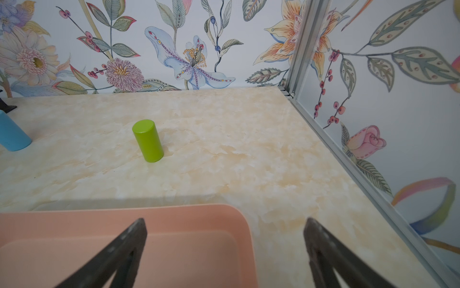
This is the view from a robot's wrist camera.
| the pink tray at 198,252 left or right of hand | Left |
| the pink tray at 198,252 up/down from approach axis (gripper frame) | Down 3.3 in |
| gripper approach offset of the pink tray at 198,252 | 1.4 in |
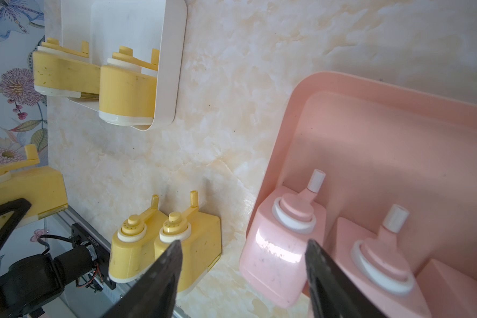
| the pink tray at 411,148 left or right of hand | Right |
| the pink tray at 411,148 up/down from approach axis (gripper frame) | Up 0.8 in |
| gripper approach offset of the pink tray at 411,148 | 3.1 in |
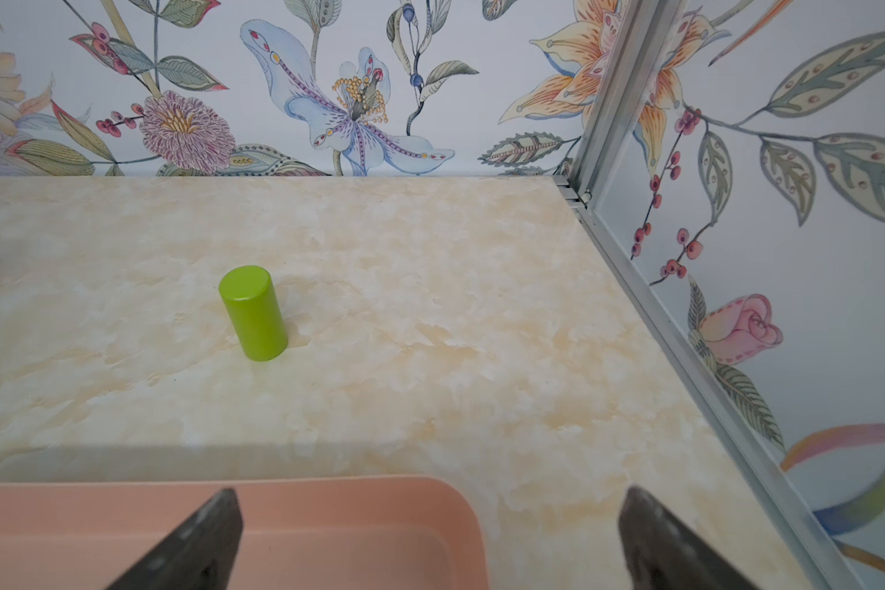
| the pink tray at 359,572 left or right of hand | Left |
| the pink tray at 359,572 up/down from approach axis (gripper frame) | Down 4.2 in |
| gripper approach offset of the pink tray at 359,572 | 1.9 in |
